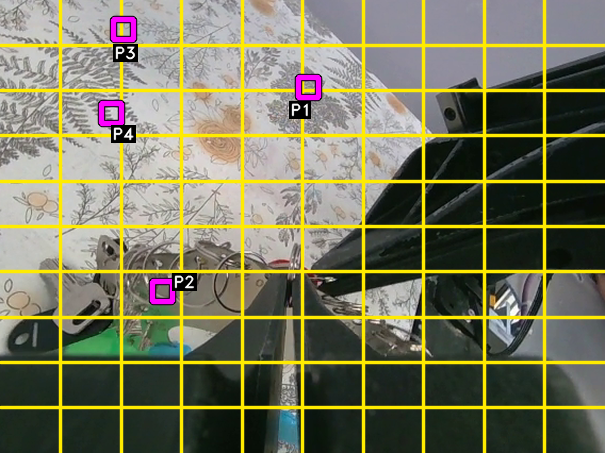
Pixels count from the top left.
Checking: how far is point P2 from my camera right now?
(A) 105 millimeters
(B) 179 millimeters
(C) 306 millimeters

B

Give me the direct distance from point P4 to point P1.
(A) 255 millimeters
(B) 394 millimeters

A

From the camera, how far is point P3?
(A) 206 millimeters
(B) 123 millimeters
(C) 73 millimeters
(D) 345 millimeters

D

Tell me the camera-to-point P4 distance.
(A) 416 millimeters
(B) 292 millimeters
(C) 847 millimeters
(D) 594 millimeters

B

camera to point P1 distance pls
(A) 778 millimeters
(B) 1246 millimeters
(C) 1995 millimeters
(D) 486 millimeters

D

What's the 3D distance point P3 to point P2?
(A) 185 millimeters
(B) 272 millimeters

B

